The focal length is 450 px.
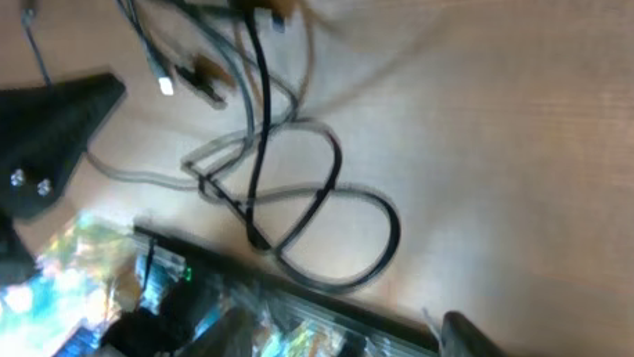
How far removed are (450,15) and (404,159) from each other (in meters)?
0.089

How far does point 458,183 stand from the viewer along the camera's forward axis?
0.217 metres

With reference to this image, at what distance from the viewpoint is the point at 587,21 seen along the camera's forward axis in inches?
4.99

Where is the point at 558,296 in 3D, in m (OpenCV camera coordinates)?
(0.134, 0.066, 0.240)

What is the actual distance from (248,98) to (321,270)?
0.209 metres

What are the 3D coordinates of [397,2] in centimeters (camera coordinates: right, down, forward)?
(3.0, -6.4, 16.0)

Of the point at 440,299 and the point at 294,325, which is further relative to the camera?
the point at 294,325

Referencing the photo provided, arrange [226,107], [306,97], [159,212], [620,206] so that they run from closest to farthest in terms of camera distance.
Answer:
[620,206]
[306,97]
[226,107]
[159,212]

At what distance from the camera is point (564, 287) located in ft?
0.756

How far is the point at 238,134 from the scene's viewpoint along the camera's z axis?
312mm

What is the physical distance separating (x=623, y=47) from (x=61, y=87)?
0.228 metres

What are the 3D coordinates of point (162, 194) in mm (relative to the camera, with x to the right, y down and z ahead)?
(-178, 18, 535)

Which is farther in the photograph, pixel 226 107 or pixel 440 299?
pixel 440 299

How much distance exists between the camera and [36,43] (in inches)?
15.81

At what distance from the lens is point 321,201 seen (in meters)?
0.311

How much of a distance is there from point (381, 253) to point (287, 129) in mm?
119

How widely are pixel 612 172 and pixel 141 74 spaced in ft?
0.975

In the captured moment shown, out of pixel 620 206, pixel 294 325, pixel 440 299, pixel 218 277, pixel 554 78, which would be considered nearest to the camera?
pixel 554 78

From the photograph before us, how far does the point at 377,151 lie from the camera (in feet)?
0.776

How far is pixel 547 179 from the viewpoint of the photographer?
0.182 meters

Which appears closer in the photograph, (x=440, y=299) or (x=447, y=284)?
(x=447, y=284)

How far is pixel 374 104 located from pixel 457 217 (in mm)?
80

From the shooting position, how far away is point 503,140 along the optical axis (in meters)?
0.181
